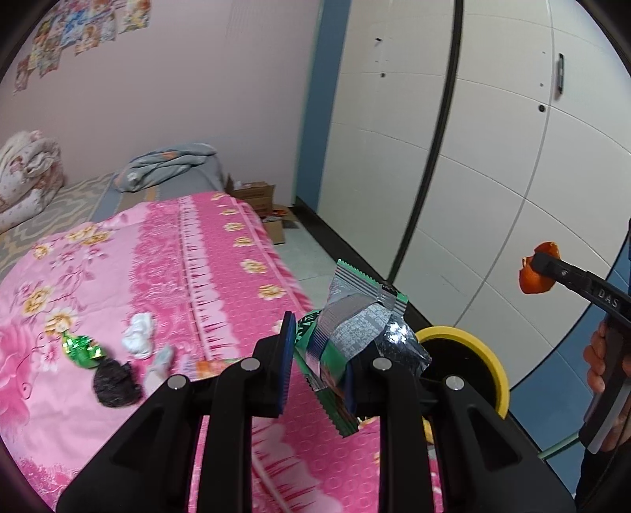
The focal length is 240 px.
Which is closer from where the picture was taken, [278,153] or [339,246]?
[339,246]

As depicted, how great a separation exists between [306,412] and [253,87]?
1715 mm

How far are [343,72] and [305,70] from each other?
0.450 m

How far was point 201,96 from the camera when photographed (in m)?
1.165

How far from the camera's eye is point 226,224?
60.5 centimetres

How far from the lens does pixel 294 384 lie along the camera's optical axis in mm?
285

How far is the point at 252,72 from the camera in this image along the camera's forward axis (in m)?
1.211

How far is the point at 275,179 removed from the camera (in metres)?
1.767

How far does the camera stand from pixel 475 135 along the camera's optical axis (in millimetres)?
598

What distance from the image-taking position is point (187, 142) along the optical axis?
1.303 m

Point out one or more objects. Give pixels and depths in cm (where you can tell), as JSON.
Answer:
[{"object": "pink bedspread", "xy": [221, 268], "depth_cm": 46.5}, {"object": "peel", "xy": [532, 276]}, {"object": "black wad", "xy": [114, 382]}, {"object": "white tissue", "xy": [138, 336], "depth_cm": 26.4}, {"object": "green wrapper", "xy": [83, 351]}, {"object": "yellow-rimmed bin", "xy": [469, 369], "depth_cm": 43.5}]

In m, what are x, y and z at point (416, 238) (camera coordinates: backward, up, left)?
(-0.935, 0.075, -0.408)

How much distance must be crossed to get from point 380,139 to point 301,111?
84.7 centimetres

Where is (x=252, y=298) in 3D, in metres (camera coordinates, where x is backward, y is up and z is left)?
(-0.409, -0.073, 0.113)

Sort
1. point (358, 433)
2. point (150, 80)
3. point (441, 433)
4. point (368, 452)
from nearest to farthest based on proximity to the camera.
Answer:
1. point (441, 433)
2. point (368, 452)
3. point (358, 433)
4. point (150, 80)

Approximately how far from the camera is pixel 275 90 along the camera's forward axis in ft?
4.447

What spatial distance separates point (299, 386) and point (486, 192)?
75.8 centimetres

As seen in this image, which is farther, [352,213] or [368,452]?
[352,213]
